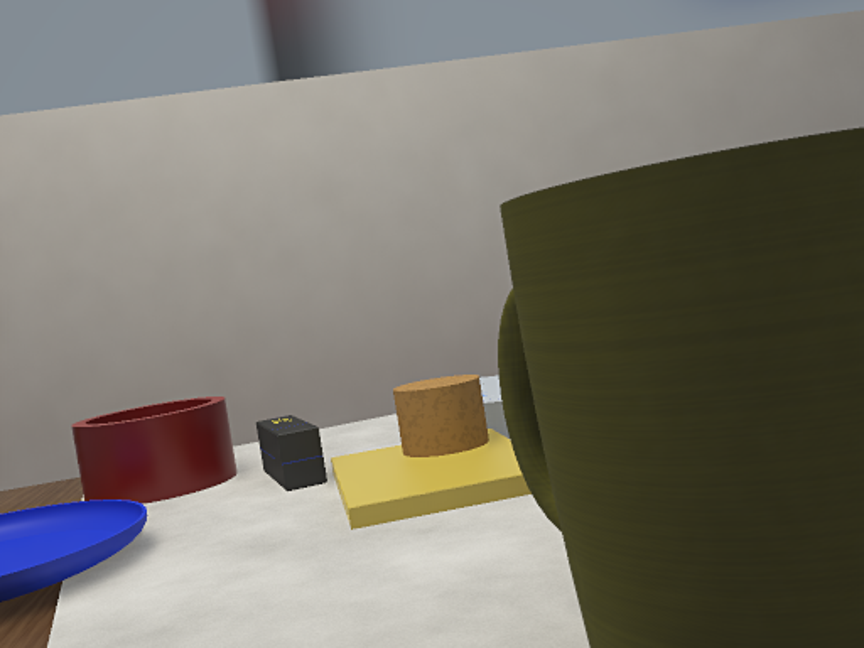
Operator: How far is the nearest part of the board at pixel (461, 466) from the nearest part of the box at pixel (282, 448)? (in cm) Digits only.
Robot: 0.4
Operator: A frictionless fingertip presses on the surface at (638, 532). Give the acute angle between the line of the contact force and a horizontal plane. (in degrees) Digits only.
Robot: 4
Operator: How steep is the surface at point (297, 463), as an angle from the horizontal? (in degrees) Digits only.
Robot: 90
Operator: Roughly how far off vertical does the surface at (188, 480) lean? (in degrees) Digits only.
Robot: 0
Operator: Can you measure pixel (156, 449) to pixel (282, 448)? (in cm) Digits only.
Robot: 8.4
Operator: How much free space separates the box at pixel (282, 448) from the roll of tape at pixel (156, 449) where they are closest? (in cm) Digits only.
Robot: 1.8
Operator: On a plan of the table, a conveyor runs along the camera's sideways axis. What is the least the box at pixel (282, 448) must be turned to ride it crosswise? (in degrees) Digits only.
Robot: 19
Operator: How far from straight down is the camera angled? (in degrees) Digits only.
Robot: 87
